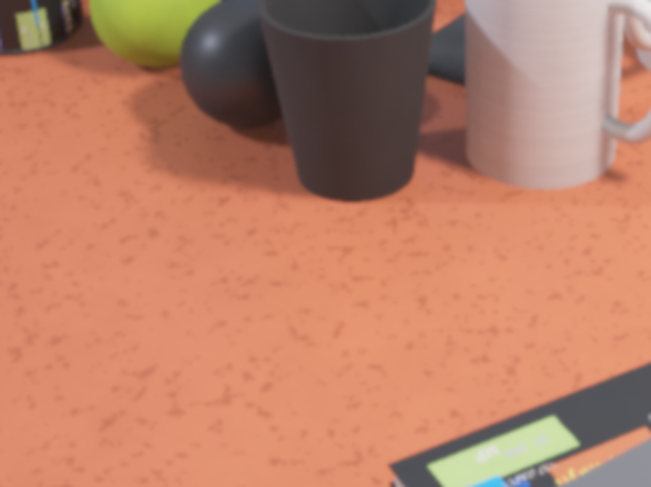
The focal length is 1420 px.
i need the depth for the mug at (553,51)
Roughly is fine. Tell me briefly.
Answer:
Roughly 0.63 m.
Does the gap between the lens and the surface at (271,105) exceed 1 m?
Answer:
nope
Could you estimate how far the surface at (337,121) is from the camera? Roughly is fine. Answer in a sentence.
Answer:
That's 0.64 m.
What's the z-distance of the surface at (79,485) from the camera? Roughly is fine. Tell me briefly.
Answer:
Maybe 0.52 m.
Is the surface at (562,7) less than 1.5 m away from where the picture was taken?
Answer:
yep
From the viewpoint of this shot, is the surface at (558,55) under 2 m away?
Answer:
yep
